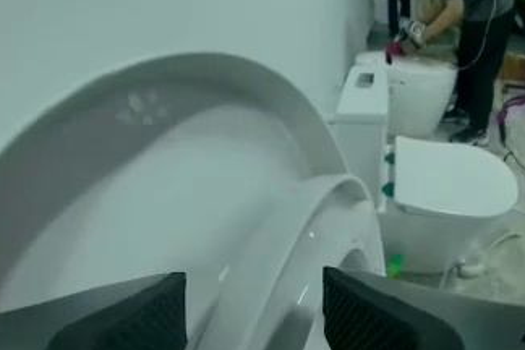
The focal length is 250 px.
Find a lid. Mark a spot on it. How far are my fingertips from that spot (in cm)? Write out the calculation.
Where the fingertips would meet: pixel (270, 261), depth ~ 11.0 cm
Lid: pixel (365, 94), depth ~ 65.2 cm
Forward = object depth - fingertip depth = 65.2 - 11.0 = 54.2 cm
Right of the fingertips ~ 30.5 cm
Down from the fingertips ~ -20.3 cm
Total distance = sqrt(forward**2 + right**2 + down**2) = sqrt(54.2**2 + 30.5**2 + (-20.3)**2) = 65.4 cm
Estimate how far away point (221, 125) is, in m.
0.189
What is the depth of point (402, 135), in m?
1.647
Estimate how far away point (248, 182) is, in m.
0.214
